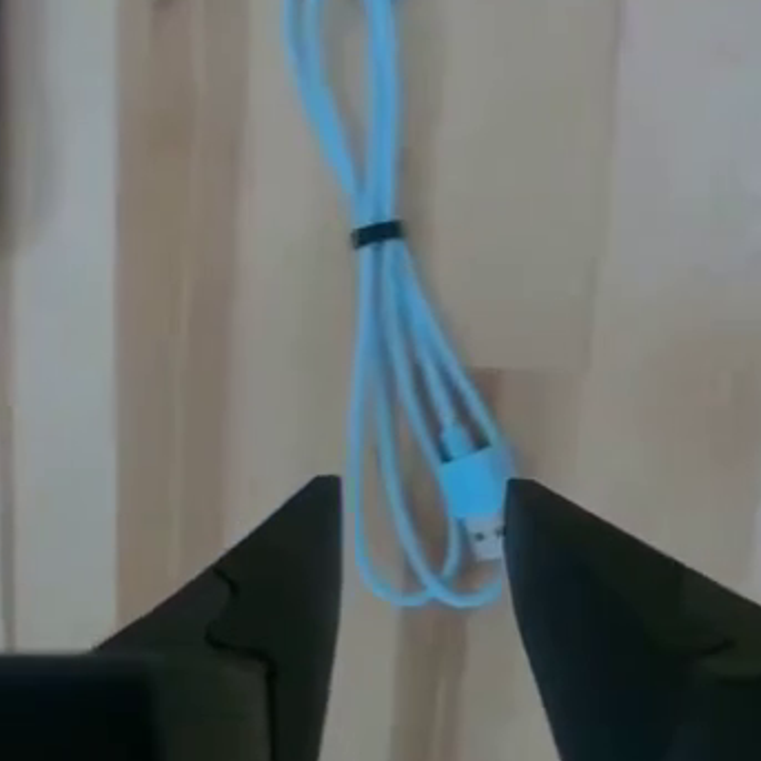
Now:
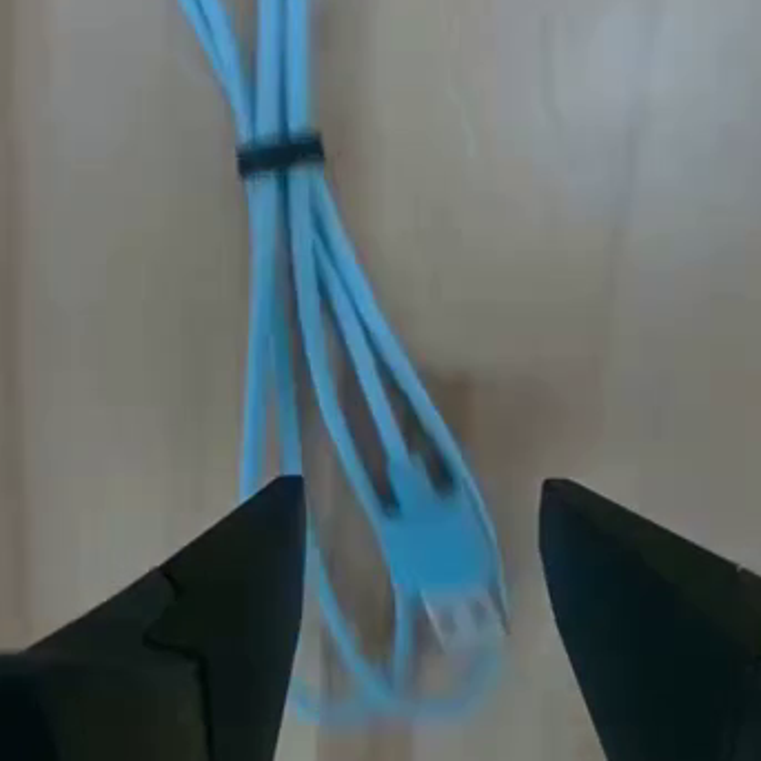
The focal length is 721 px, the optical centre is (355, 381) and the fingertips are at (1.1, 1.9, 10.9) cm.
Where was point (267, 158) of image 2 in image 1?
[369, 237]
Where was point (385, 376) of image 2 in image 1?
[445, 379]
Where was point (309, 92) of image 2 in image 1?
[395, 193]
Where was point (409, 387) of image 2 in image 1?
[460, 385]
